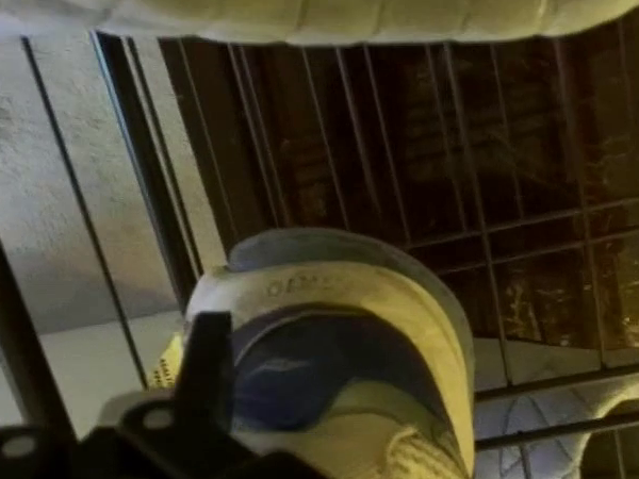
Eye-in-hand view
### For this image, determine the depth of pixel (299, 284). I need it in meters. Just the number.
0.210

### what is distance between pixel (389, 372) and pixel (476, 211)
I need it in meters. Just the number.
0.397

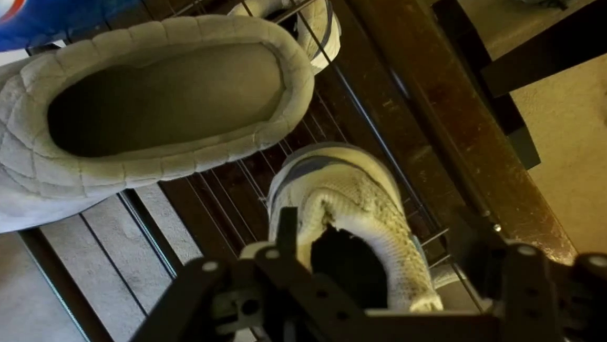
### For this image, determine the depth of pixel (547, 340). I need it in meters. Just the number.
0.075

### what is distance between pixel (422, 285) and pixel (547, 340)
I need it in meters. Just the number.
0.120

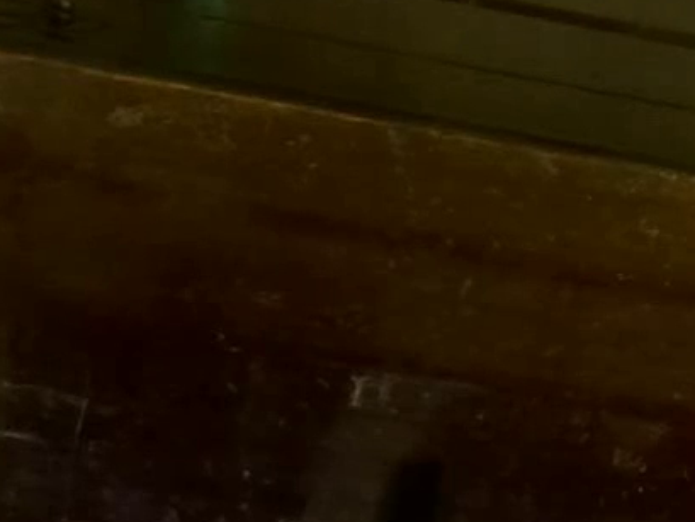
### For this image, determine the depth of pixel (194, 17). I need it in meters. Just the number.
0.596

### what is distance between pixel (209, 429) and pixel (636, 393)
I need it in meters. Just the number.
0.187

